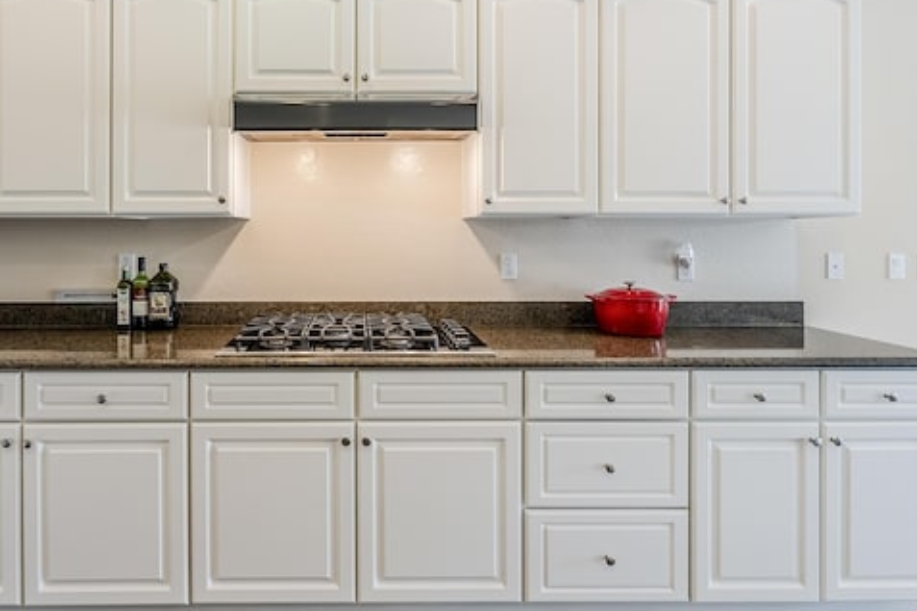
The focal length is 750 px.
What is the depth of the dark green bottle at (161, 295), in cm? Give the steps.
Opposite edges: (163, 262), (163, 328)
Physical size: about 25.7 cm
Apparent size = 328 - 262 = 66 px
Depth = focal length * physical size / apparent size = 750 * 25.7 / 66 = 292.0 cm
